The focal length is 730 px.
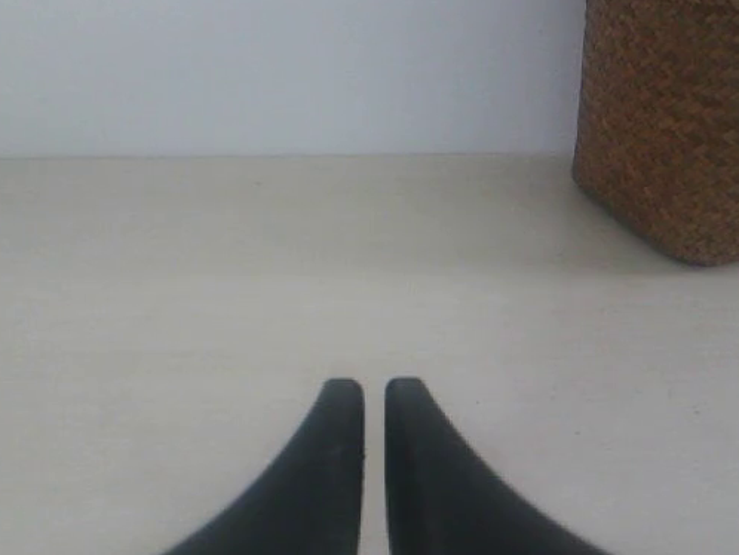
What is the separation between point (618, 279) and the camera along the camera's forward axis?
19.82 inches

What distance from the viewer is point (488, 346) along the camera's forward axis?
1.463ft

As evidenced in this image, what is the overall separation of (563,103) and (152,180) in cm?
37.5

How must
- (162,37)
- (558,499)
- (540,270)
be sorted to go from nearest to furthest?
1. (558,499)
2. (540,270)
3. (162,37)

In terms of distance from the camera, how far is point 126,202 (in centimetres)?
61.0

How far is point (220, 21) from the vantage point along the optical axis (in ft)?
2.016

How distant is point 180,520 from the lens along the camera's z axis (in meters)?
0.342

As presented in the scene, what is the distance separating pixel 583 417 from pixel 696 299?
148mm

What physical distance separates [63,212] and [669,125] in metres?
0.461

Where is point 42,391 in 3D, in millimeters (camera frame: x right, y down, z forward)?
(-183, 64, 417)

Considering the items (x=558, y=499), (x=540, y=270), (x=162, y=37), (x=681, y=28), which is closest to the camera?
(x=558, y=499)

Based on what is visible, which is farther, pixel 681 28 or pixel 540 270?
pixel 540 270

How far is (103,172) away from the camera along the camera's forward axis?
65.6 centimetres

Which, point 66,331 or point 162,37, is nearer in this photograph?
point 66,331

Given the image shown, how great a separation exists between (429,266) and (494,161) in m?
0.197

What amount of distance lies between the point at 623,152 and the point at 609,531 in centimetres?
28.3

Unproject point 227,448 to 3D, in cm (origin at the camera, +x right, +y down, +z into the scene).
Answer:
(-7.2, 8.8, 37.8)

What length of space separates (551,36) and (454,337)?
0.321 m

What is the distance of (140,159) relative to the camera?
26.81 inches

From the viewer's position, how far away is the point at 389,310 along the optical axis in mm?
478

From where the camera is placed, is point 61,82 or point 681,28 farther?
point 61,82

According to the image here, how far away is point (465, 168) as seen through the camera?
66.0cm

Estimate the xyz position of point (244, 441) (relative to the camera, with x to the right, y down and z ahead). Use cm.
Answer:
(-6.5, 8.5, 38.3)
